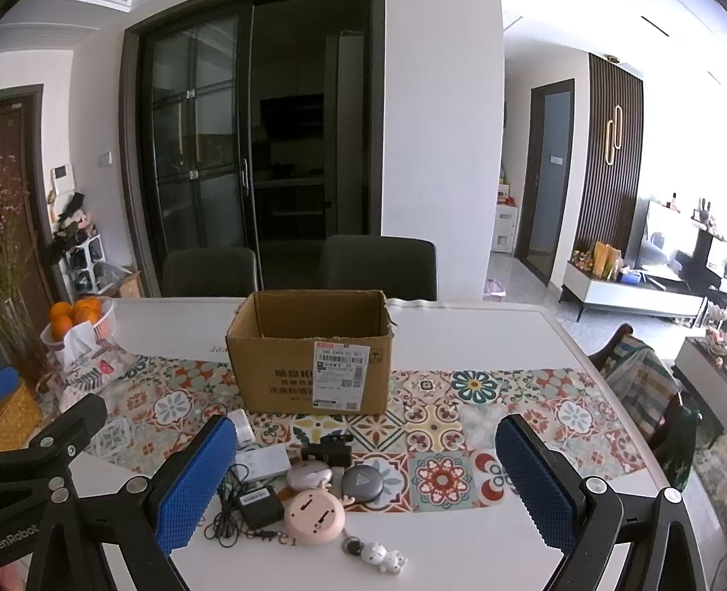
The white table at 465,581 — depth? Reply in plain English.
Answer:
The depth of the white table at 465,581 is 23.6cm.
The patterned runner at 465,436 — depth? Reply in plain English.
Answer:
The depth of the patterned runner at 465,436 is 44.2cm.
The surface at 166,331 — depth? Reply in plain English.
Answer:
The depth of the surface at 166,331 is 70.4cm.
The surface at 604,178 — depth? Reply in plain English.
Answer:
The depth of the surface at 604,178 is 205.1cm.
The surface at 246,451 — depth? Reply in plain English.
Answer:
The depth of the surface at 246,451 is 41.0cm.
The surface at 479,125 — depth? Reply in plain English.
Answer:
The depth of the surface at 479,125 is 135.9cm.
